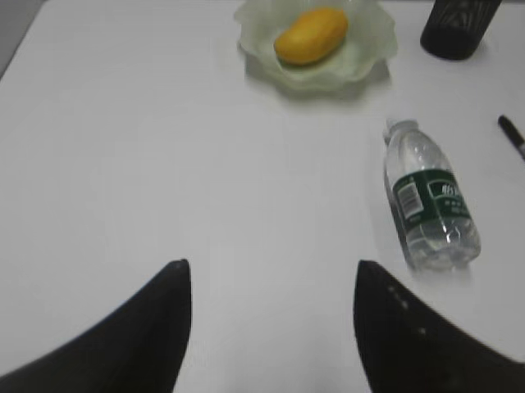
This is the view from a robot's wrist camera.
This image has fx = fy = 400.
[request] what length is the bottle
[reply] 15.9 centimeters.
